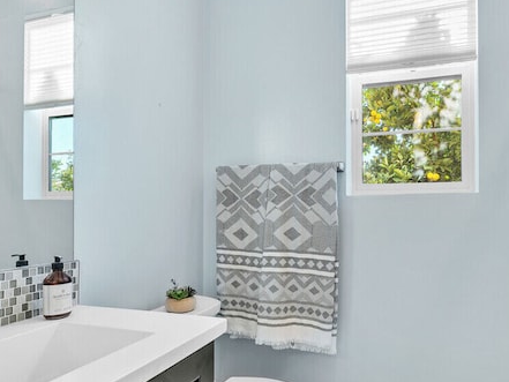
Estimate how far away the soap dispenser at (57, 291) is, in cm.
108.9
